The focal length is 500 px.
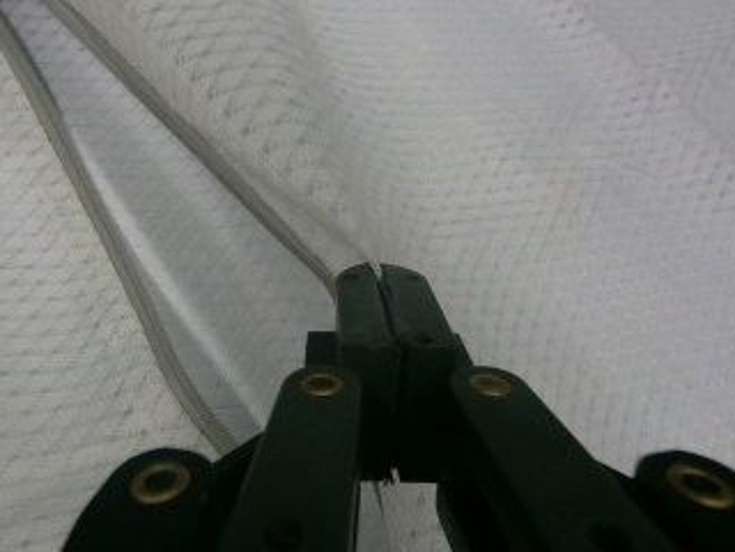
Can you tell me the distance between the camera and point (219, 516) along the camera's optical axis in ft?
0.194

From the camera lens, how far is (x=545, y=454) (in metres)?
0.061

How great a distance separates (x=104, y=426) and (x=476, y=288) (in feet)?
0.418

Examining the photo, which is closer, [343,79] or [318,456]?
[318,456]

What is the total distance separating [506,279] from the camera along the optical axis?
187 mm

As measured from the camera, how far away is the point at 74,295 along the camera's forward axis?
142 mm

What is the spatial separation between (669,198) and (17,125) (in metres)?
0.248

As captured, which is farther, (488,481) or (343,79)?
(343,79)

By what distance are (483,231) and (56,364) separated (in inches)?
5.92

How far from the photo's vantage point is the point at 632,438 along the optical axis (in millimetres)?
174

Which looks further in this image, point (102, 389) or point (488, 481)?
point (102, 389)

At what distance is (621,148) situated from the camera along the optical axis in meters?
0.217

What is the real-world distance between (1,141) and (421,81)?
0.520 feet

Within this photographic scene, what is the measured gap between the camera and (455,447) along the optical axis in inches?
2.90

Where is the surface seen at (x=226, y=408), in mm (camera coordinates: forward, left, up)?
(136, 39, -37)

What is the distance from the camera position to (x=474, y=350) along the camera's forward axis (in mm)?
175

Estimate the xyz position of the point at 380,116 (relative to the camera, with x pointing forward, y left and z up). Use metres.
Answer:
(0.202, -0.005, 0.065)

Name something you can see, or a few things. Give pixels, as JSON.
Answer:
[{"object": "white mesh bag", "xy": [559, 208]}]
